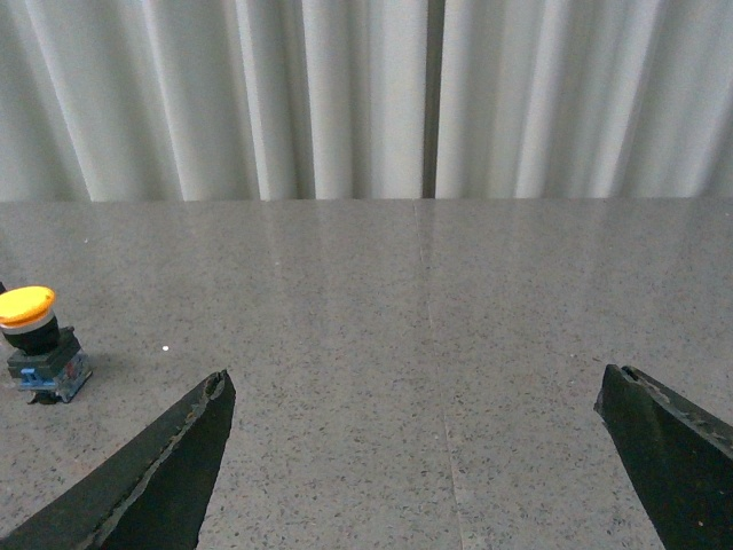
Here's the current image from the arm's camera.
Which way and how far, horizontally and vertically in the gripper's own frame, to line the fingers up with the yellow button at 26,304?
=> Left 22.5 cm, then down 8.8 cm.
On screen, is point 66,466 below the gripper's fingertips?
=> Yes.
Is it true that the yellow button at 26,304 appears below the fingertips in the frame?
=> No.
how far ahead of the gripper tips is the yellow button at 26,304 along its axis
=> About 16.5 cm.
